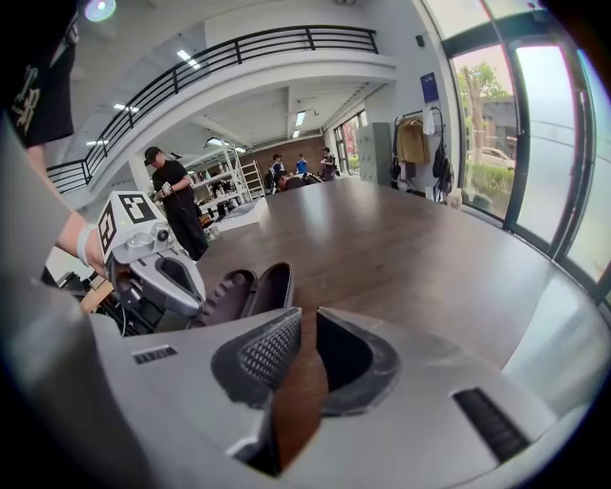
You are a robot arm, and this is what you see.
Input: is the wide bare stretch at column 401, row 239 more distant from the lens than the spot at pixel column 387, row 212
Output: no
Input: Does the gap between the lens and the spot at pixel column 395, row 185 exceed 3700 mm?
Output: no
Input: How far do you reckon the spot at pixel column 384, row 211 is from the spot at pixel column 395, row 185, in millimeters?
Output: 2711 mm
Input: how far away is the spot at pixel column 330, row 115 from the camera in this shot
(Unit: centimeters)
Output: 442.1 cm
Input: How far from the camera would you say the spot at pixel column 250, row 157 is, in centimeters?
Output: 498.8 cm
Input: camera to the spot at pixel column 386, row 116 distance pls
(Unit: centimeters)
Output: 238.4 cm
